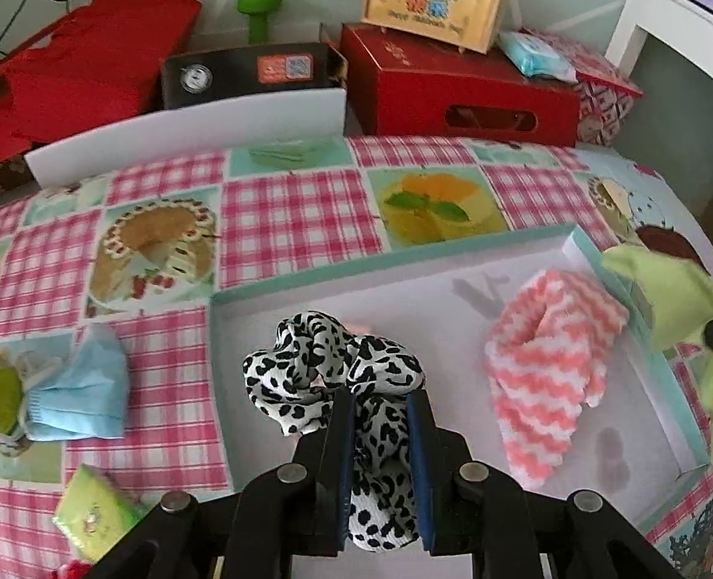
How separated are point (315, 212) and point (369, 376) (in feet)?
0.67

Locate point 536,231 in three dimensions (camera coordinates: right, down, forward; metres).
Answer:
(0.143, -0.047, 0.275)

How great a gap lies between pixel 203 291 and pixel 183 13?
456mm

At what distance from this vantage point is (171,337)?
23.3cm

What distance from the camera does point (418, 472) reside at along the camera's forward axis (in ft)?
0.27

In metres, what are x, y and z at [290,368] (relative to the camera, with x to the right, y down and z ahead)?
(-0.022, 0.026, 0.119)

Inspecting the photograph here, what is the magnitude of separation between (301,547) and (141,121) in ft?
1.39

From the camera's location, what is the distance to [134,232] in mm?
280

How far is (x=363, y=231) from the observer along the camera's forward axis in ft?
0.96

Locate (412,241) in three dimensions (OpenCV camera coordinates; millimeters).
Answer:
(44, -38, 292)

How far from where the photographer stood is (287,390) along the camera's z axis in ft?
0.39

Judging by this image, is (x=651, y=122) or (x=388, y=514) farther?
(x=651, y=122)

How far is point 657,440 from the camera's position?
0.20 m

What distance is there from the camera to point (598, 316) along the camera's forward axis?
0.712ft

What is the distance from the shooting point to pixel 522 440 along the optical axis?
18.7 cm

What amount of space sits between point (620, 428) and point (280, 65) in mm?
454

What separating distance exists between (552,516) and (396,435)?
0.05 meters

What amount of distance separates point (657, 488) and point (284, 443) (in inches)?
10.37

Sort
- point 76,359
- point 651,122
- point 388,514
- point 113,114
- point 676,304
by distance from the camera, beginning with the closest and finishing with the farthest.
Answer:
point 388,514, point 676,304, point 76,359, point 113,114, point 651,122

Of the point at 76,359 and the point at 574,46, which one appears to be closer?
the point at 76,359

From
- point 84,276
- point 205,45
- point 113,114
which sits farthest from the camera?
point 205,45

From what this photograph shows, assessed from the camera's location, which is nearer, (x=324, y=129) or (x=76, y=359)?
(x=76, y=359)

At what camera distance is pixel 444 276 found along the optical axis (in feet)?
0.89
